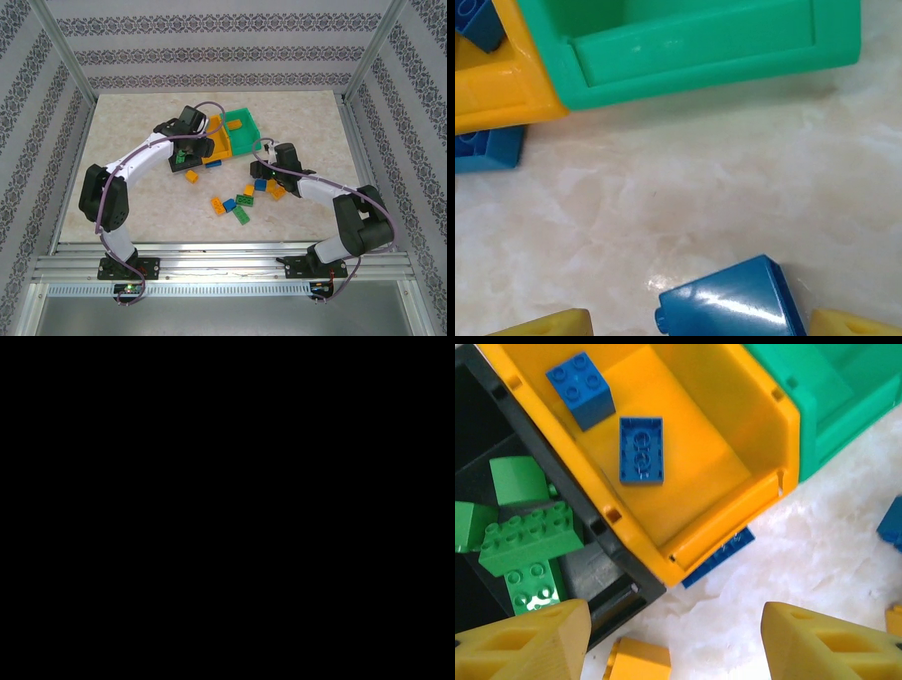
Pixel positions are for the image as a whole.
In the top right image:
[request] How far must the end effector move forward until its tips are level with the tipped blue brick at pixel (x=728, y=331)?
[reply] 2.1cm
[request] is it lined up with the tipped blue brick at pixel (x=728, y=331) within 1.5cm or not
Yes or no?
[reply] no
